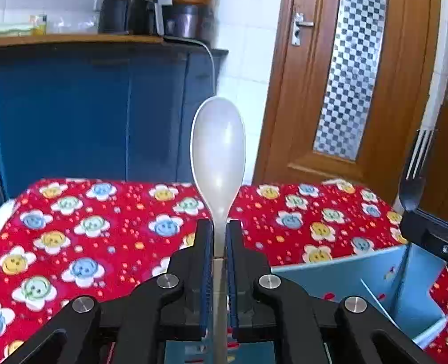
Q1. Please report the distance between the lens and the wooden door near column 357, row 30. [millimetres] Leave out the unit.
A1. 1116

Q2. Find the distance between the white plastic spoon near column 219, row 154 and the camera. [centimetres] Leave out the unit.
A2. 14.1

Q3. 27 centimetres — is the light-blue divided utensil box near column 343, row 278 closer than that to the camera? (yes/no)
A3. Yes

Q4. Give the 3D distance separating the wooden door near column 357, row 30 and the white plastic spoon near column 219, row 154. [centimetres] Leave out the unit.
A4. 140.1

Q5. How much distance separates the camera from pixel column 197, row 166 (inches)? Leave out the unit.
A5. 5.4

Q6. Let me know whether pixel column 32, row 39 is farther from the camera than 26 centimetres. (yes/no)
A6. Yes

